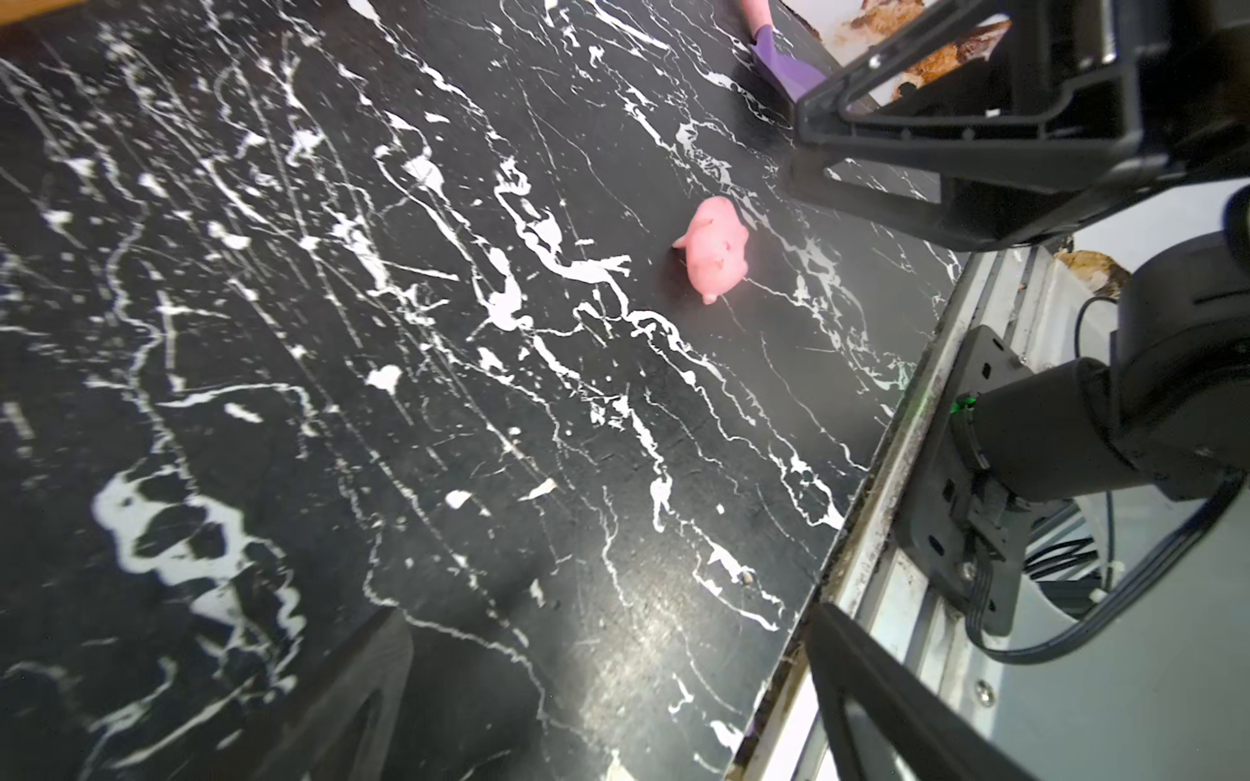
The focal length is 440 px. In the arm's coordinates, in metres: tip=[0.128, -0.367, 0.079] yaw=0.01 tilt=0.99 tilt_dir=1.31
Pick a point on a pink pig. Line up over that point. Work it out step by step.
Pink pig: at (713, 242)
Spot straight below the gripper: (538, 623)
Gap right in the image ≈ 0.072 m
Gap up in the image ≈ 0.161 m
Image right, in the arm's axes = (cos(yaw), sin(yaw)) = (cos(0.01), sin(0.01)) = (1.000, 0.010)
Image up, in the arm's axes = (-sin(yaw), cos(yaw)) = (-0.010, 1.000)
Move = gap right * image right + gap up * image up = 0.072 * (1.000, 0.010) + 0.161 * (-0.010, 1.000) = (0.070, 0.162) m
Goal = tip + move = (0.128, -0.367) + (0.070, 0.162) = (0.198, -0.205) m
Distance to move = sqrt(0.070^2 + 0.162^2) = 0.176 m
Already lined up (within 0.02 m)? 0.176 >= 0.02, so no
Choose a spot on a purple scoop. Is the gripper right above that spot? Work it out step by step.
Purple scoop: at (796, 77)
Spot straight below the gripper: (538, 623)
Gap right in the image ≈ 0.179 m
Gap up in the image ≈ 0.366 m
Image right, in the arm's axes = (cos(yaw), sin(yaw)) = (cos(0.01), sin(0.01)) = (1.000, 0.010)
Image up, in the arm's axes = (-sin(yaw), cos(yaw)) = (-0.010, 1.000)
Move = gap right * image right + gap up * image up = 0.179 * (1.000, 0.010) + 0.366 * (-0.010, 1.000) = (0.175, 0.368) m
Goal = tip + move = (0.128, -0.367) + (0.175, 0.368) = (0.303, 0.001) m
Distance to move = sqrt(0.175^2 + 0.368^2) = 0.407 m
Lined up (within 0.02 m)? 0.407 >= 0.02, so no
